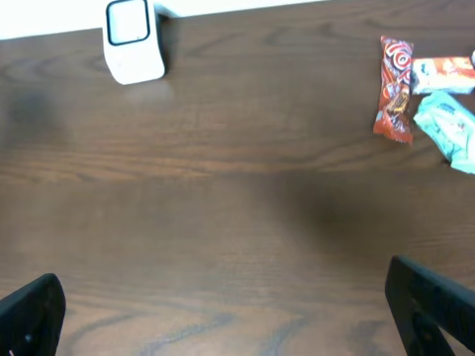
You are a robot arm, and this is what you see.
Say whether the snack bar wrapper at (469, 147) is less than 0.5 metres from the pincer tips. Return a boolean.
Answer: true
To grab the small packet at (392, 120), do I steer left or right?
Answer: Right, as far as I can tell.
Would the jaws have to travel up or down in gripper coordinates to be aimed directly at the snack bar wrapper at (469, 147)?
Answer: Move the gripper down.
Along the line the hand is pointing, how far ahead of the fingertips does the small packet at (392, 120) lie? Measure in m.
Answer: Approx. 0.334 metres.
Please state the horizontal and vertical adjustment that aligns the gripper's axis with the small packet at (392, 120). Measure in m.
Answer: The gripper should go 0.227 metres right and 0.033 metres down.
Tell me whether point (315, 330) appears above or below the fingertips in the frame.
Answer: In the frame, point (315, 330) is below the fingertips.
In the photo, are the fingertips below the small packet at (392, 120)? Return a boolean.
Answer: True.
